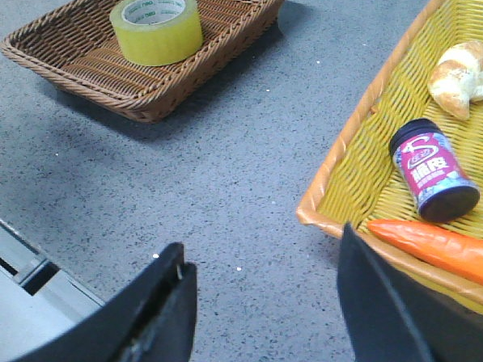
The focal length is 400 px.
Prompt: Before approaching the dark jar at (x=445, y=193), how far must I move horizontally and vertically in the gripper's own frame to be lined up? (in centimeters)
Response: right by 13.8 cm / down by 5.9 cm

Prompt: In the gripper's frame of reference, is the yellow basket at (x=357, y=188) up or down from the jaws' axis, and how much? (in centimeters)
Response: down by 6.9 cm

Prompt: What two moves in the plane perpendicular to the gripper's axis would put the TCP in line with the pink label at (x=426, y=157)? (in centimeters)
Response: right by 13.4 cm / down by 4.2 cm

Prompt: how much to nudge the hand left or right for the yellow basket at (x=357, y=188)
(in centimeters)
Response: right by 8.0 cm

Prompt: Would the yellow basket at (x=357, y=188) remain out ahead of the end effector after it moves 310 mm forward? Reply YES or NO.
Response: NO

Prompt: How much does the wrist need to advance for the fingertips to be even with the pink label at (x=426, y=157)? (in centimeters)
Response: 20.9 cm

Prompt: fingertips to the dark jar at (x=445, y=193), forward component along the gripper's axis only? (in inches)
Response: 7.0 in

